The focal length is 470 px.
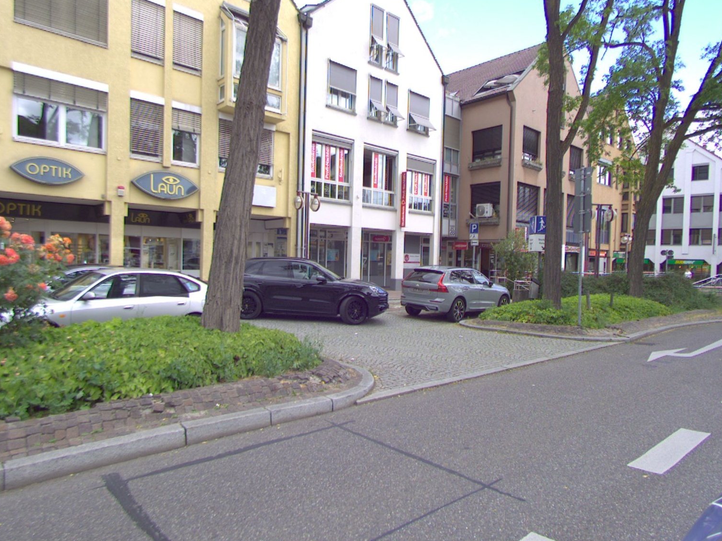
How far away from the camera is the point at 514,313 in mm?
13072

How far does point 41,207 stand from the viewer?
16.1 meters

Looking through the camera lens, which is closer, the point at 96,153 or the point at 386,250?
the point at 96,153

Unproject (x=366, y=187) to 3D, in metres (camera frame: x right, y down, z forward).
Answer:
(0.27, -3.96, 23.52)

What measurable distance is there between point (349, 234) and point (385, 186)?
13.2ft

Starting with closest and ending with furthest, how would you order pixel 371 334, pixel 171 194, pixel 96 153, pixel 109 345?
pixel 109 345 < pixel 371 334 < pixel 96 153 < pixel 171 194

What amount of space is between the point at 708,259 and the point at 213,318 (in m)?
58.1

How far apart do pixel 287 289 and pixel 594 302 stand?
8976 millimetres

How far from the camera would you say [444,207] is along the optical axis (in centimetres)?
2947

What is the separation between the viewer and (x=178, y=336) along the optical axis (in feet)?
18.0

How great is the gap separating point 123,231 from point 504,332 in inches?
573

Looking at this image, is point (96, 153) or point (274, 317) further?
point (96, 153)

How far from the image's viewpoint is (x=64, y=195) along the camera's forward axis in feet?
48.1

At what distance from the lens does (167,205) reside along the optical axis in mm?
17003

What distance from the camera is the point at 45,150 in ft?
46.8

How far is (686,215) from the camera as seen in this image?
169 ft

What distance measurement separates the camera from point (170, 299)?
8.88m

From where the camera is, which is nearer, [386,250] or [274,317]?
[274,317]

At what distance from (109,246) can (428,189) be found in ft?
55.6

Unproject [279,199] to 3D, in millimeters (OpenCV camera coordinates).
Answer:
(-3468, -2913, 20043)

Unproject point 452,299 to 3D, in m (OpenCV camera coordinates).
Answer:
(2.74, 0.85, 14.34)

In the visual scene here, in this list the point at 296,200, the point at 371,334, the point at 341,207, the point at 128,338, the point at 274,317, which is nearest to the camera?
the point at 128,338

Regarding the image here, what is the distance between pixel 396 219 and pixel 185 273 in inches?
657
